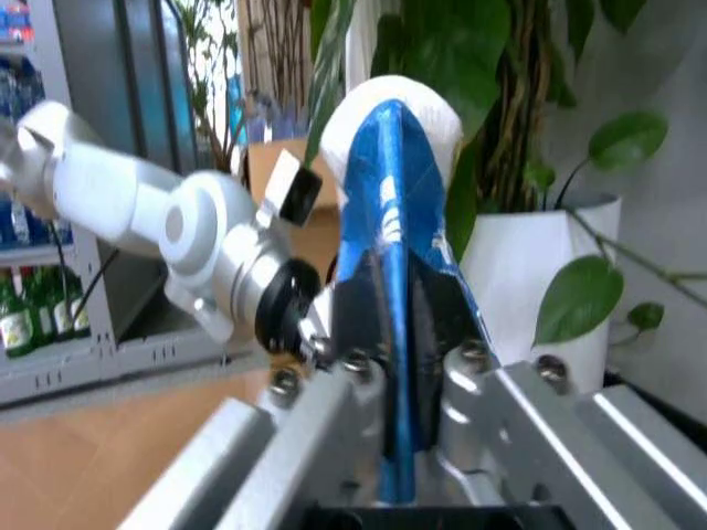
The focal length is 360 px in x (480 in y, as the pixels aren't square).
Of the spot at pixel (461, 245) and the spot at pixel (495, 271), which lies nearer to the camera?
the spot at pixel (461, 245)
How far into the scene is the spot at pixel (221, 187), counting from the camera? Roughly is fine.
334 millimetres
200 millimetres — is the spot at pixel (486, 288) closer than that to the camera?
no
How far is the spot at pixel (470, 265) from me, looking through this camera? Roughly is fine.
534 millimetres
What's the camera depth reading for the spot at pixel (495, 245)? Roughly is fine.
512 millimetres
The spot at pixel (495, 271) from the spot at pixel (486, 288), distance? Roughly is fine.
25 millimetres
How far does the spot at pixel (495, 245) sit from the spot at pixel (221, 187)? Roughly is fine.
377 millimetres
